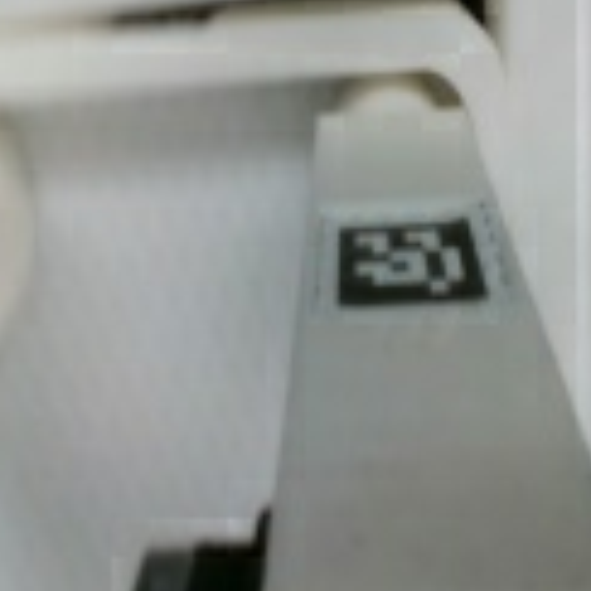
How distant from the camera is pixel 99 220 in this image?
0.651 feet

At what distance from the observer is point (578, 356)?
0.170 m

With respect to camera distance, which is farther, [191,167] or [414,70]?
[191,167]

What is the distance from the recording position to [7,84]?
0.579 ft

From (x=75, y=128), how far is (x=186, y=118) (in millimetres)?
27

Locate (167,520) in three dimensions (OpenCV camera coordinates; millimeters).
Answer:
(-33, 33, 212)

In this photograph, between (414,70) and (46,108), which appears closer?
(414,70)

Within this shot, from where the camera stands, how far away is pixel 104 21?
6.70 inches

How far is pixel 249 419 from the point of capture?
0.205 m

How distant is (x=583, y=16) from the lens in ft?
0.513

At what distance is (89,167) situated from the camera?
196 mm

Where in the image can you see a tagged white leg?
(433, 394)

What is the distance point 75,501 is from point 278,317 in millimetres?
60

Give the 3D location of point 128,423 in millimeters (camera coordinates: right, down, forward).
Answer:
(-43, 18, 207)

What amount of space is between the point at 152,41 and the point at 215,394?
5.8 centimetres

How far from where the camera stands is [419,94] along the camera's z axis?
0.545 ft

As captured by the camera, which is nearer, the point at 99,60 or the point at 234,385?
the point at 99,60

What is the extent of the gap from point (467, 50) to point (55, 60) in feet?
0.296
